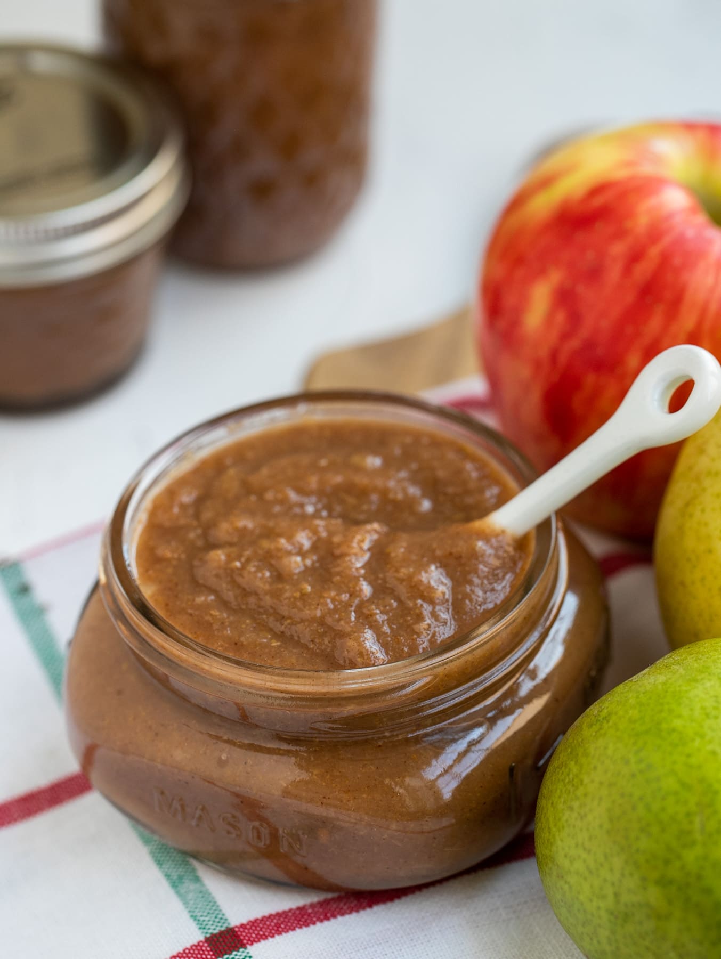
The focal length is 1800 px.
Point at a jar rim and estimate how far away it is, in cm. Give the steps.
Location: (281, 674)
Endpoints: (100, 563), (557, 528)
Size in pixels = sqrt((557 - 100)^2 + (563 - 528)^2) = 458 px
Physical size: about 8.1 cm
Depth = focal length * physical size / size in pixels = 1800 * 8.1 / 458 = 31.8 cm
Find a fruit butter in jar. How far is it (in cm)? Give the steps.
Location: (330, 645)
Endpoints: (65, 695), (602, 595)
Size in pixels = sqrt((602 - 65)^2 + (695 - 595)^2) = 546 px
Physical size: about 9.5 cm
Depth = focal length * physical size / size in pixels = 1800 * 9.5 / 546 = 31.3 cm
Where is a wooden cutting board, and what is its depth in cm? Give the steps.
Location: (403, 359)
Endpoints: (305, 382), (474, 343)
Size in pixels = sqrt((474 - 305)^2 + (382 - 343)^2) = 173 px
Physical size: about 4.2 cm
Depth = focal length * physical size / size in pixels = 1800 * 4.2 / 173 = 43.7 cm
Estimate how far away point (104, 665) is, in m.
0.322
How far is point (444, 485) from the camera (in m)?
0.340
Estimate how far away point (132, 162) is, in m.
0.433
